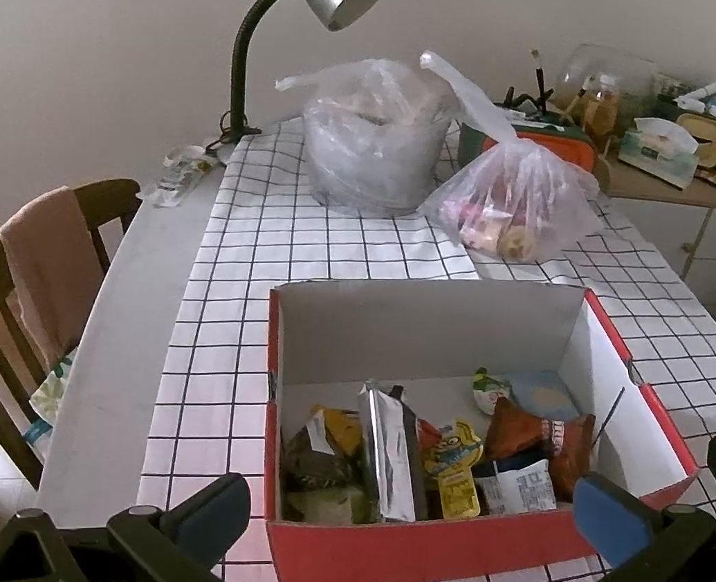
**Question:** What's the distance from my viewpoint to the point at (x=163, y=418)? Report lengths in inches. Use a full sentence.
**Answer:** The distance between the lens and the point at (x=163, y=418) is 16.8 inches.

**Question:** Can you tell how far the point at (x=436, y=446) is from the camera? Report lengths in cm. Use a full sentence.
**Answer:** From where the picture was taken, the point at (x=436, y=446) is about 39.2 centimeters away.

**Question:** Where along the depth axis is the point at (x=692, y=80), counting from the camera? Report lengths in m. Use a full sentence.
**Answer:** In camera coordinates, the point at (x=692, y=80) has a depth of 1.049 meters.

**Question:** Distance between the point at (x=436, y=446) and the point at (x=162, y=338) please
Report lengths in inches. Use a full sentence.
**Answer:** The straight-line distance between the point at (x=436, y=446) and the point at (x=162, y=338) is 11.9 inches.

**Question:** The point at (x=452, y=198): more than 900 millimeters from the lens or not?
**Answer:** no

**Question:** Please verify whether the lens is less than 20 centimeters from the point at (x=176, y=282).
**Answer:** no

